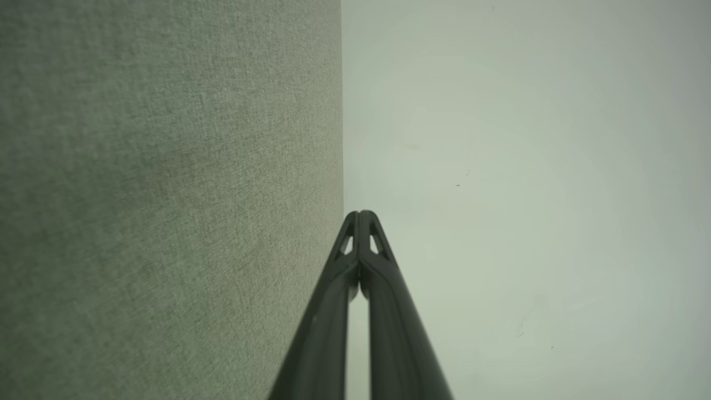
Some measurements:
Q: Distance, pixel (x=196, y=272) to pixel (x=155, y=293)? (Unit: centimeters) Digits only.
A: 1.7
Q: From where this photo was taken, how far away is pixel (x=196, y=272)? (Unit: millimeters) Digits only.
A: 107
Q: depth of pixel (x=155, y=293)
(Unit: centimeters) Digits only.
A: 9.1
